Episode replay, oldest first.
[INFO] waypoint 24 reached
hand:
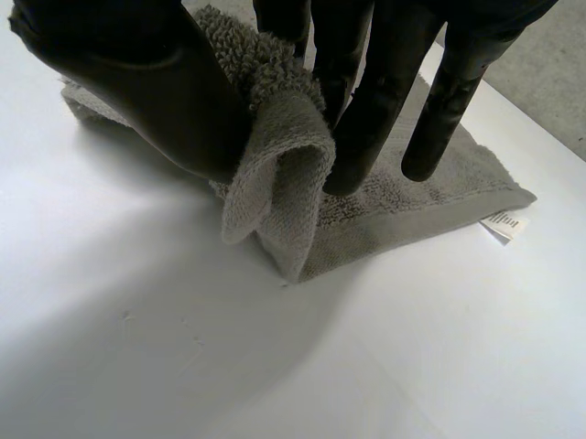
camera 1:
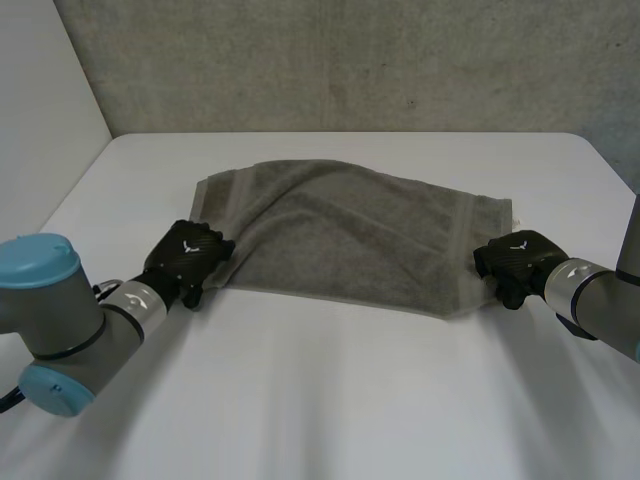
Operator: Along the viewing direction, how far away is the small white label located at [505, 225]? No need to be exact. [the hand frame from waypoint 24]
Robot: 27 cm.
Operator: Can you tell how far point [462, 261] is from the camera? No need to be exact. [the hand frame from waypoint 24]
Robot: 22 cm.
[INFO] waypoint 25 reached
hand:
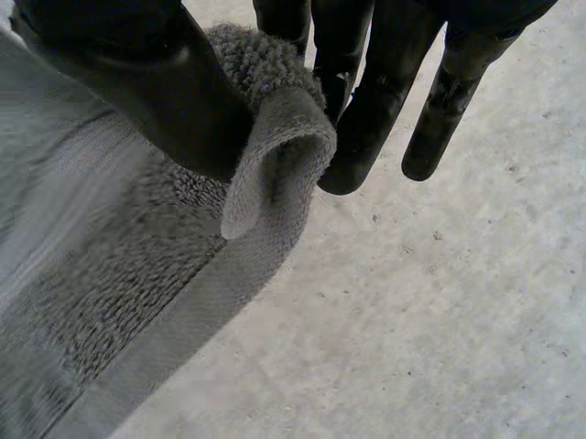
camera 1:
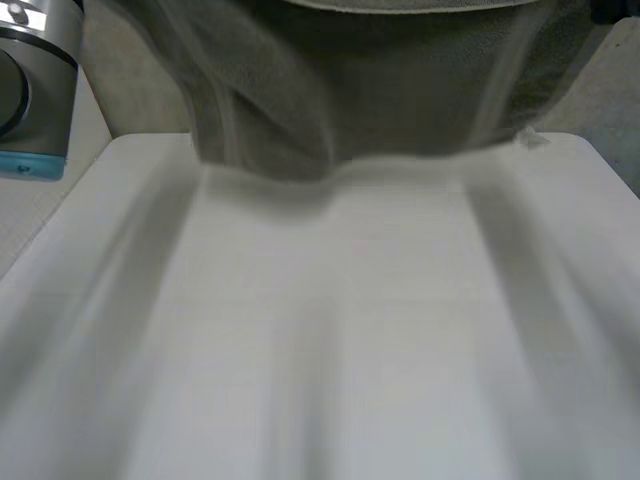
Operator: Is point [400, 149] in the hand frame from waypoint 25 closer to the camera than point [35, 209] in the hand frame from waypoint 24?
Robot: No.
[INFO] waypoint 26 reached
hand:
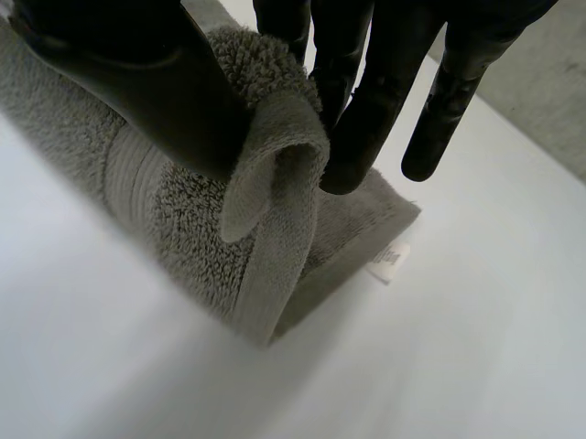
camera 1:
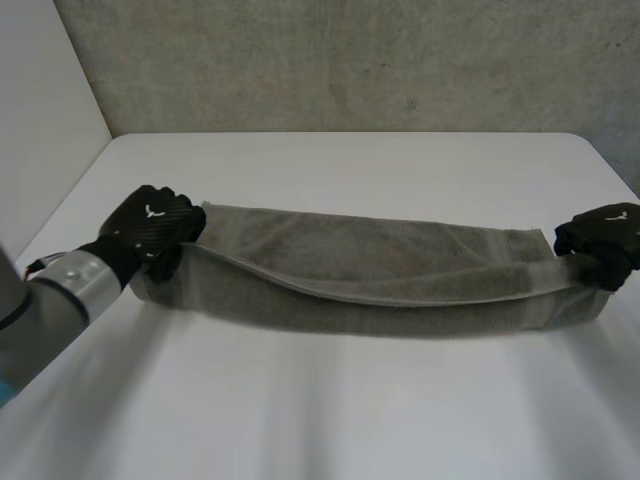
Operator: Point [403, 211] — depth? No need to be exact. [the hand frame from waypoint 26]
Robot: 33 cm.
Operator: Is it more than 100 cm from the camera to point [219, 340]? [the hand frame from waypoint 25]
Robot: No.
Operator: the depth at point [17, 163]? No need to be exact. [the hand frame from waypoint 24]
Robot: 14 cm.
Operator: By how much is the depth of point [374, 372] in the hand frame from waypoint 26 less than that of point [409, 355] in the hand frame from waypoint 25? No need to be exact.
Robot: 33 cm.
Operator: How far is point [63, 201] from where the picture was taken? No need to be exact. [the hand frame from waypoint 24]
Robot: 14 cm.
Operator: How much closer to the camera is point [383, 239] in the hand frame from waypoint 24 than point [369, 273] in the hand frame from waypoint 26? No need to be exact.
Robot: 7 cm.
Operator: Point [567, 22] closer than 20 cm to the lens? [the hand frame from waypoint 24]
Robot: No.
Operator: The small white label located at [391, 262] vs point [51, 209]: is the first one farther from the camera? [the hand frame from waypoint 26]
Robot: Yes.
